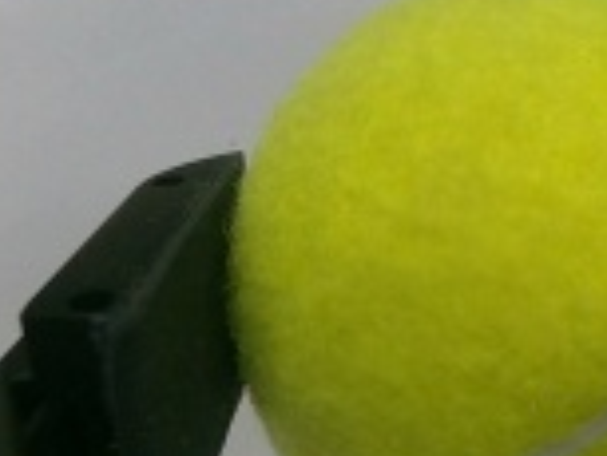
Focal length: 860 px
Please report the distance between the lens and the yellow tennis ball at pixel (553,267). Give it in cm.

7.5 centimetres

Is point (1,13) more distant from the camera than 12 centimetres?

yes

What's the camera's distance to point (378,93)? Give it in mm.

88 millimetres

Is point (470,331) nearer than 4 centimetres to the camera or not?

no

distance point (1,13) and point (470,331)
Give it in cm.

18.7 centimetres

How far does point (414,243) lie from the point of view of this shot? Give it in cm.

8.1 centimetres

